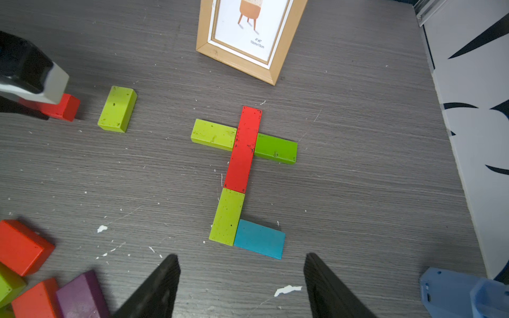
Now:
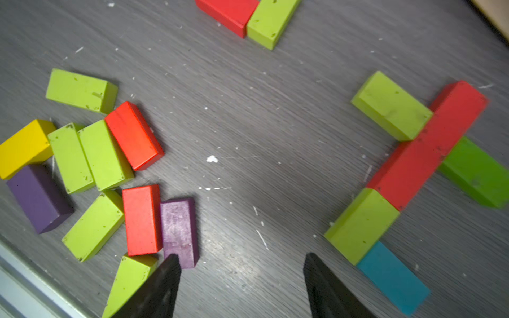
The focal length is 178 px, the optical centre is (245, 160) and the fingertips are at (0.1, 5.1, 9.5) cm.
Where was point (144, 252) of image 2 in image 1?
out of view
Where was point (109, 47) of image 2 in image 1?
out of view
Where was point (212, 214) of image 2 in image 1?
[115, 273]
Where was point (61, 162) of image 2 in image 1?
out of view
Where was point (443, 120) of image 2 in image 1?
[243, 130]
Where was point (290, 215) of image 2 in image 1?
[180, 236]
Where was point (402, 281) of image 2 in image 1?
[266, 236]
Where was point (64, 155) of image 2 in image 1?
out of view
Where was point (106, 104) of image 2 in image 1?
out of view
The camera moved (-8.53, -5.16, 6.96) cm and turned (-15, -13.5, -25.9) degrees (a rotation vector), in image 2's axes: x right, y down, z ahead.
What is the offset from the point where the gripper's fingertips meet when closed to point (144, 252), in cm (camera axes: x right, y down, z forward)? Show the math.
In image 1: out of view, so can't triangulate
Depth by eye ≈ 16.4 cm
Right of the camera ≈ -9.2 cm
Down from the camera ≈ 7.9 cm
From the fingertips = (right, down, depth) − fingertips = (-9.2, 7.9, 16.4) − (0.1, 5.1, 9.5) = (-9.3, 2.8, 6.9) cm
If I closed now, would that point be between the fingertips? no
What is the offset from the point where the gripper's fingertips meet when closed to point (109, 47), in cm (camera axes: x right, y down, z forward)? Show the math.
In image 1: out of view, so can't triangulate
Depth by eye ≈ 18.9 cm
Right of the camera ≈ -14.4 cm
Down from the camera ≈ -11.2 cm
From the fingertips = (right, down, depth) − fingertips = (-14.4, -11.2, 18.9) − (0.1, 5.1, 9.5) = (-14.5, -16.3, 9.4) cm
If I closed now, would that point be between the fingertips? no
